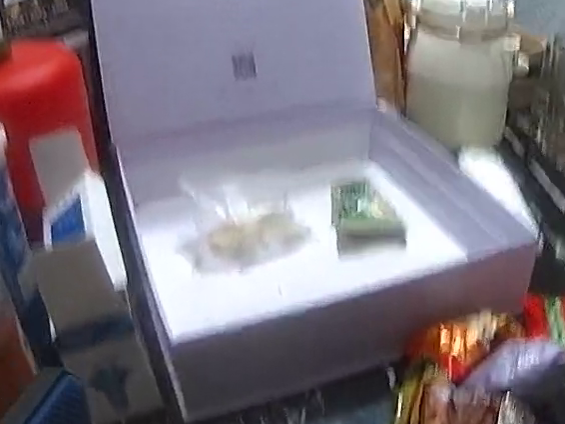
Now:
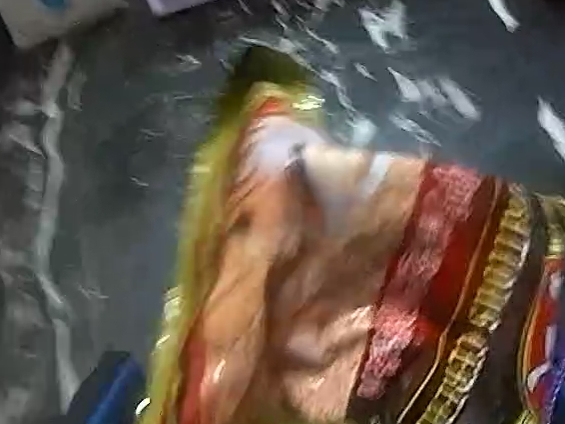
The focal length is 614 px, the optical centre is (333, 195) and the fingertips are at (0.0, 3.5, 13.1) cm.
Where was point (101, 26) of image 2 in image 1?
[149, 420]
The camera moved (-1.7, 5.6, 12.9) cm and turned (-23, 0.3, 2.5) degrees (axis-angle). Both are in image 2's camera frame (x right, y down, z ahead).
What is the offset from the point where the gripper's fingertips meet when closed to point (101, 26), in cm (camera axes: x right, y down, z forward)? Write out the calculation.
In image 1: (149, 420)
Lens distortion: too large to triangulate
Depth by eye ≈ 19.5 cm
Right of the camera ≈ -8.0 cm
Down from the camera ≈ -5.8 cm
Offset = (right, down, depth) − fingertips = (-8.0, -5.8, 19.5) − (0.0, 3.5, 13.1) = (-8.0, -9.3, 6.4) cm
Between the fingers? no
